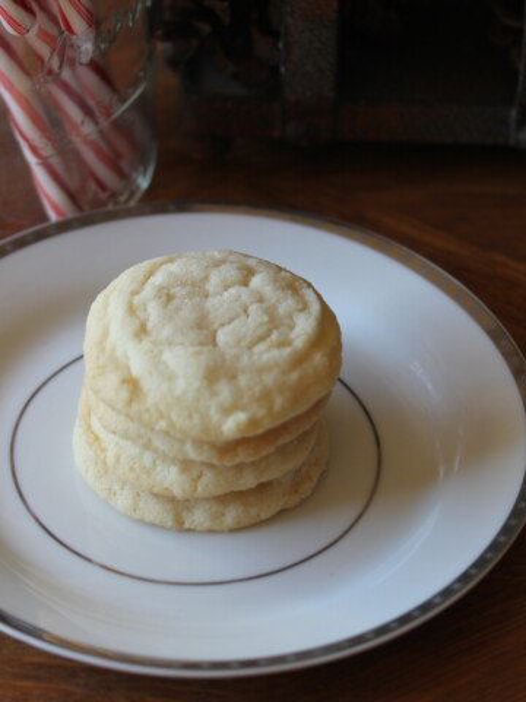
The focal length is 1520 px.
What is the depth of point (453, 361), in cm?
46.1
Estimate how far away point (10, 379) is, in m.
0.466
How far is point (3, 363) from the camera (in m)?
0.471
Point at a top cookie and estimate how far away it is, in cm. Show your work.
Location: (211, 345)
Opposite edges: (85, 342), (339, 348)
Size in the image = √((339 − 85)² + (348 − 342)²) = 254 px
Real size ≈ 6.8 cm
Depth = focal length × real size ÷ size in the image = 1520 × 6.8 ÷ 254 = 40.7 cm
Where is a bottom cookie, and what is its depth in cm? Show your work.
Location: (202, 508)
Opposite edges: (88, 484), (310, 493)
Size in the image = √((310 − 88)² + (493 − 484)²) = 222 px
Real size ≈ 6.1 cm
Depth = focal length × real size ÷ size in the image = 1520 × 6.1 ÷ 222 = 41.8 cm
